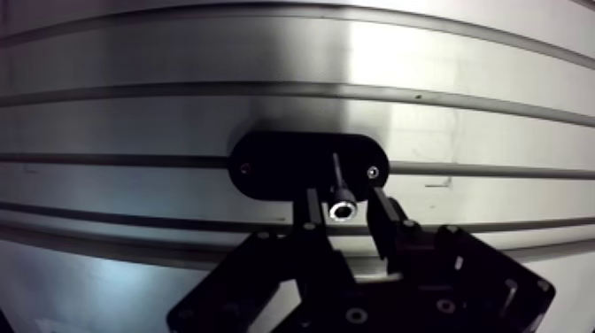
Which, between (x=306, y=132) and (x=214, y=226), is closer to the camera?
(x=306, y=132)

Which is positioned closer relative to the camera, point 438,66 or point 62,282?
point 438,66

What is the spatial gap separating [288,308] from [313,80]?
0.179 meters

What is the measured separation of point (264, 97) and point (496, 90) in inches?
6.38

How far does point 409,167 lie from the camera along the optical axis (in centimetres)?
22.6

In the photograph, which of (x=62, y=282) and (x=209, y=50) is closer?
(x=209, y=50)

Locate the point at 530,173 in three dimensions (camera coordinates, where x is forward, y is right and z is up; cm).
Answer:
(22.5, 20.1, -0.3)

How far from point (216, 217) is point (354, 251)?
10.7 centimetres

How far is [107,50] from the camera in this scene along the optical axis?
0.198 m

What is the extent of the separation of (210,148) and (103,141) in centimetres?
8.3

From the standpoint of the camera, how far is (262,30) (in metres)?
0.194

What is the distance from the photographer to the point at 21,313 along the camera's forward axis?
285 mm

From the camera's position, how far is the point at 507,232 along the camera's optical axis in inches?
9.61

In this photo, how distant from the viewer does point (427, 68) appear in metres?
0.199

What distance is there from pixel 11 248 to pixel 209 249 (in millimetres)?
212

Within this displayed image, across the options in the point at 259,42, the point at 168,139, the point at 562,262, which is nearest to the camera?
the point at 259,42

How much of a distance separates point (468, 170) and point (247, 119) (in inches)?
6.45

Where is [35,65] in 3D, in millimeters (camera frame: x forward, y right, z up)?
(199, -190, 80)

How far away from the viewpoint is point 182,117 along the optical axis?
215mm

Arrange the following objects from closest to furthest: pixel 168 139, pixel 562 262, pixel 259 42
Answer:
pixel 259 42 < pixel 168 139 < pixel 562 262

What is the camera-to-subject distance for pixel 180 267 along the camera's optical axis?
247 millimetres

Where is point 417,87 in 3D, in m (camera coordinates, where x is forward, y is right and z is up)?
(0.203, 0.086, 0.053)

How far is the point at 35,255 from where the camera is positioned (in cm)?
24.9
